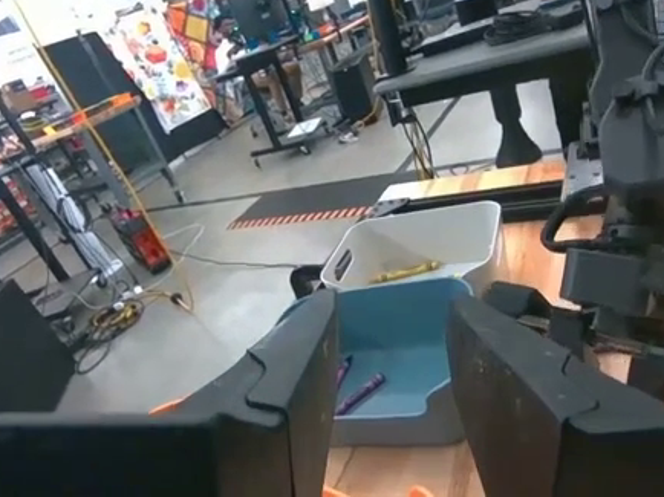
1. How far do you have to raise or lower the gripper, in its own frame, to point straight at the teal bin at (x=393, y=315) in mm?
206 mm down
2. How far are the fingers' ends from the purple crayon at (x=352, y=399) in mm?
roughly 400 mm
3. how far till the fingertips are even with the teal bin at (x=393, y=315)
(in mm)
roughly 353 mm
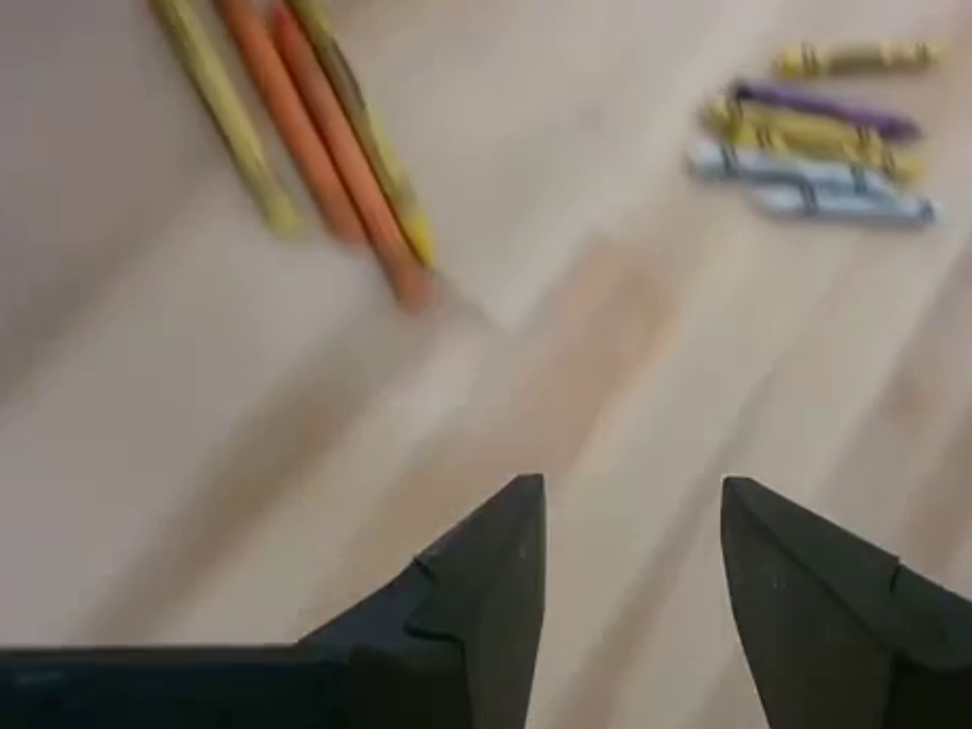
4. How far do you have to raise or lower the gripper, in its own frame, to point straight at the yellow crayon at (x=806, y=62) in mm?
83 mm up
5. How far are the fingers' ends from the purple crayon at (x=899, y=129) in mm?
roughly 243 mm
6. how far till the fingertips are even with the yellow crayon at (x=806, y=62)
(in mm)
roughly 191 mm
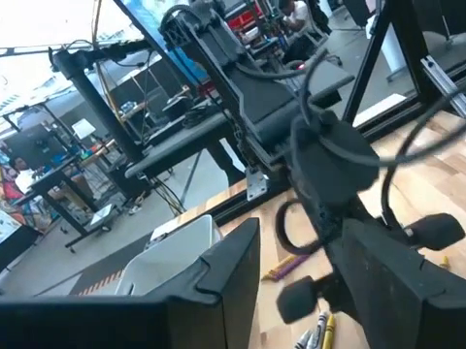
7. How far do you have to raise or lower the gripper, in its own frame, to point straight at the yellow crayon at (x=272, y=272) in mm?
249 mm down
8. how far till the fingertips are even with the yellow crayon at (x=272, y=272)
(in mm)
roughly 309 mm
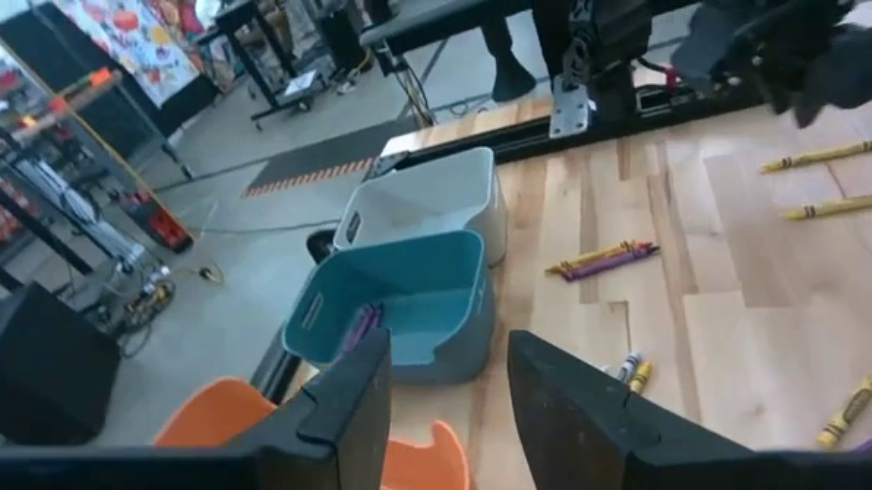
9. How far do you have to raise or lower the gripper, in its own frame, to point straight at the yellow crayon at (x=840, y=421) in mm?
137 mm down
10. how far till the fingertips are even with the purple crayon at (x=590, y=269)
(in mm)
roughly 344 mm
